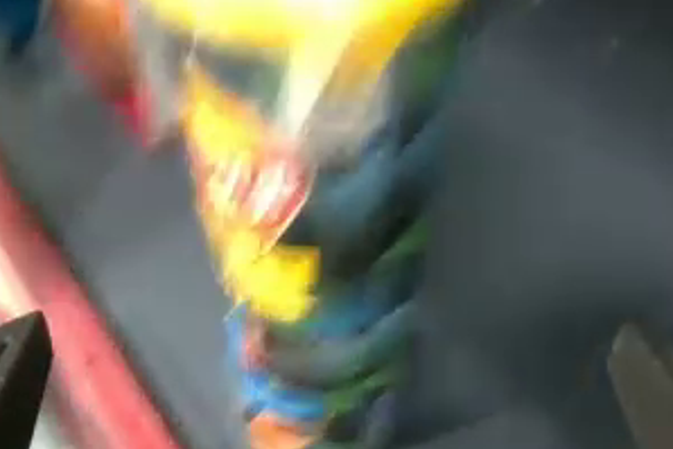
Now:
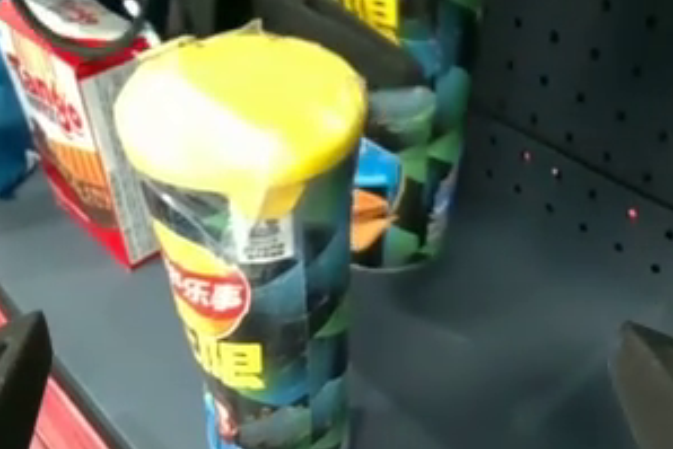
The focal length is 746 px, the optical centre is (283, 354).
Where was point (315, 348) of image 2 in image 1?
[378, 272]
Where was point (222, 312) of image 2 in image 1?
[265, 212]
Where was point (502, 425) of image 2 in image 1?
[578, 364]
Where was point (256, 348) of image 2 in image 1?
[311, 255]
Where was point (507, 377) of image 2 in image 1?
[588, 308]
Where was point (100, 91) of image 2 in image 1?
out of view
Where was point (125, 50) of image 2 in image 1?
out of view
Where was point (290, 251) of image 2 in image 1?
[369, 135]
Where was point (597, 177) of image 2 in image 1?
out of view
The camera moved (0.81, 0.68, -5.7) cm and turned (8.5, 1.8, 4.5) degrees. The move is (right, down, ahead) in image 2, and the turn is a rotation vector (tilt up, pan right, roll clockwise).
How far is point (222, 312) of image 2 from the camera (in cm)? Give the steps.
In image 1: (265, 212)
Lens distortion: small
Corrected for the turn = (265, 212) rotated by (-8.5, -1.8, -4.5) degrees = (235, 327)
Disparity in y = 327 − 312 = 15 px
Pixels from centre = 327 − 354 = -27 px
Depth = (focal length × move down − pixels from centre × move ahead) ÷ disparity = (746 × 0.68 − (-27) × (-5.7)) ÷ 15 = (507.28 − 153.9) ÷ 15 = 353.38 ÷ 15 = 23.6 cm
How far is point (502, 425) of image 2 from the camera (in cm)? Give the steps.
In image 1: (578, 364)
Lens distortion: small
Corrected for the turn = (578, 364) rotated by (-8.5, -1.8, -4.5) degrees = (558, 452)
Disparity in x = 558 − 502 = 56 px
Pixels from centre = 558 − 283 = 275 px
Depth = (focal length × move right − pixels from centre × move ahead) ÷ disparity = (746 × 0.81 − 275 × (-5.7)) ÷ 56 = (604.26 − (-1567.5)) ÷ 56 = 2171.76 ÷ 56 = 38.8 cm
